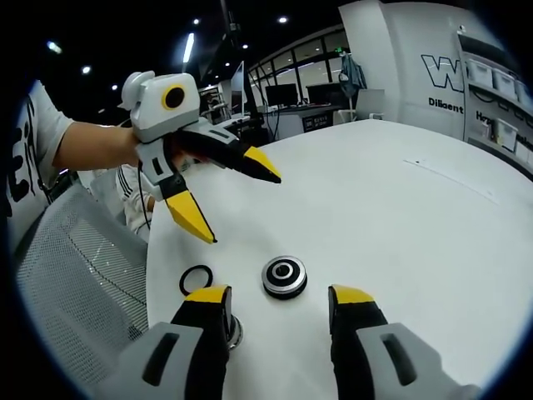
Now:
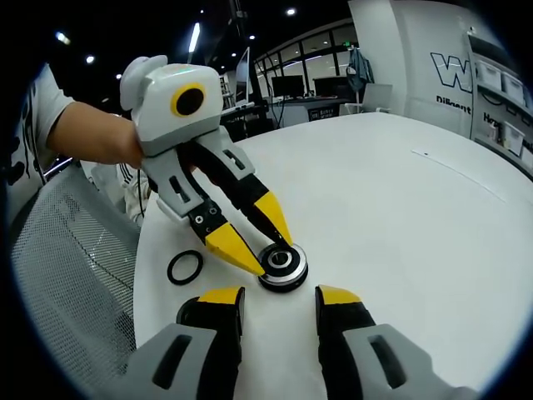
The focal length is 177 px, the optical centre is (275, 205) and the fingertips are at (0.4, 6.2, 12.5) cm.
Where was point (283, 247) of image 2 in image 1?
[285, 260]
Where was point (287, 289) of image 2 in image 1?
[289, 297]
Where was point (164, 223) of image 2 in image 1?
[171, 235]
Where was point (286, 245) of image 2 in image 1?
[287, 258]
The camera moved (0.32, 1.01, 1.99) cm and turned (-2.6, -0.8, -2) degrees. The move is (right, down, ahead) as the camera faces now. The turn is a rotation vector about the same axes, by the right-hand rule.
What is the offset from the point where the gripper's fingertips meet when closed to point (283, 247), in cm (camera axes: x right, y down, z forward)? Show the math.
Match in image 1: (285, 260)
Lens distortion: small
Without the rotation = (285, 260) rotated by (2.6, 0.8, 2) degrees = (286, 252)
Parallax in y = 252 − 247 = 5 px, too small to triangulate
Depth by eye ≈ 13.9 cm
Right of the camera = (x − centre x) × depth / focal length = (283 − 275) × 13.9 / 177 = 0.6 cm
Down from the camera = (y − centre y) × depth / focal length = (247 − 205) × 13.9 / 177 = 3.3 cm
Offset = (right, down, depth) − fingertips = (0.6, 3.3, 13.9) − (0.4, 6.2, 12.5) = (0.2, -2.9, 1.4) cm
Between the fingers? no
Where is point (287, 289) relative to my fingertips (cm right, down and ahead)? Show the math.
Match in image 1: (289, 297)
Lens distortion: small
Without the rotation = (289, 297) rotated by (2.6, 0.8, 2) degrees = (288, 288)
Parallax in x = 288 − 287 = 1 px, too small to triangulate
Depth by eye ≈ 12.5 cm
Right of the camera ≈ 0.9 cm
Down from the camera ≈ 6.5 cm
Offset = (right, down, depth) − fingertips = (0.9, 6.5, 12.5) − (0.4, 6.2, 12.5) = (0.5, 0.3, 0.0) cm
Between the fingers? yes
